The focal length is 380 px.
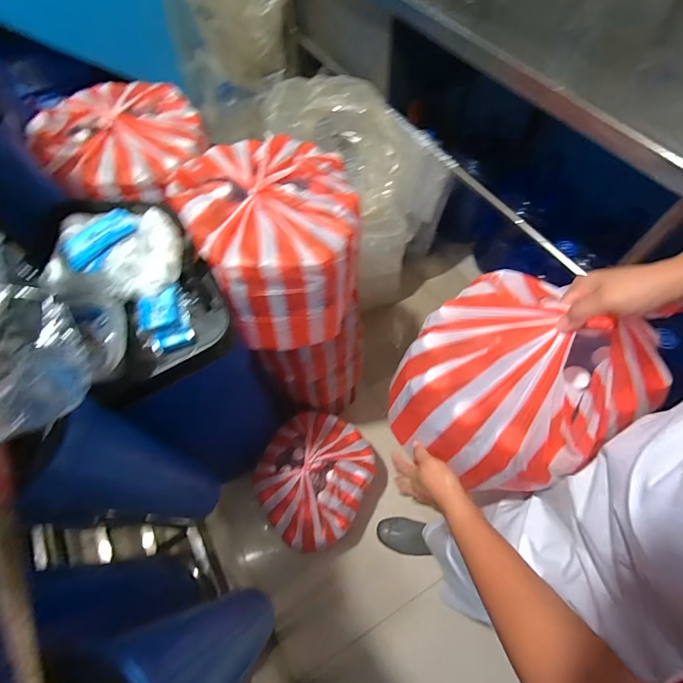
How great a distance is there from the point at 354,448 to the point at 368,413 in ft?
1.53

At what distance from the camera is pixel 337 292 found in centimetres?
65.2

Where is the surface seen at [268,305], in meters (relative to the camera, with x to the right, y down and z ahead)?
(-0.121, -0.060, 0.629)

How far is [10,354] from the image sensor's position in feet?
0.90

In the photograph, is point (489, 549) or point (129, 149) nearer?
point (489, 549)

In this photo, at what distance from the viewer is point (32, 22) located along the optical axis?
1200 mm

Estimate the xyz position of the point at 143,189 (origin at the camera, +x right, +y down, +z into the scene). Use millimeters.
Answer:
(-359, -274, 681)

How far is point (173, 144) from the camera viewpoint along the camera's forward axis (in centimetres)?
70.0

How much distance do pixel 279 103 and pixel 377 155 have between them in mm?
350

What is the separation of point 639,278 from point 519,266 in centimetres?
92.5

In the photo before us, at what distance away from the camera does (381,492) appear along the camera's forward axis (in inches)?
47.23

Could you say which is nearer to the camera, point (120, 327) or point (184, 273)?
point (120, 327)

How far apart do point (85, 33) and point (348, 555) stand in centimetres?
191.6

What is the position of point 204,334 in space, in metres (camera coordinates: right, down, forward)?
(-0.201, -0.010, 0.552)

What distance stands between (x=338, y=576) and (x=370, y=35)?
153.6cm

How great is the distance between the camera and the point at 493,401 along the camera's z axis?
45.1 centimetres

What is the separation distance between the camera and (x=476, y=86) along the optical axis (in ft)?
4.04

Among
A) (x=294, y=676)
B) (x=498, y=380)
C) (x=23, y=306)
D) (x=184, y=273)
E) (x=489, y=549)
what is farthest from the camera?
(x=294, y=676)

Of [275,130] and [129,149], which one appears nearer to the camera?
[129,149]

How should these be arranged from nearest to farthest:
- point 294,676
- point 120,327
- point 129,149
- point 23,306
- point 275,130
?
point 23,306, point 120,327, point 129,149, point 294,676, point 275,130

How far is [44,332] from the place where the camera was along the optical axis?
0.29 metres

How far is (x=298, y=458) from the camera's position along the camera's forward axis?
1.04 meters

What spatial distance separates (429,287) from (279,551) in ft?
3.55
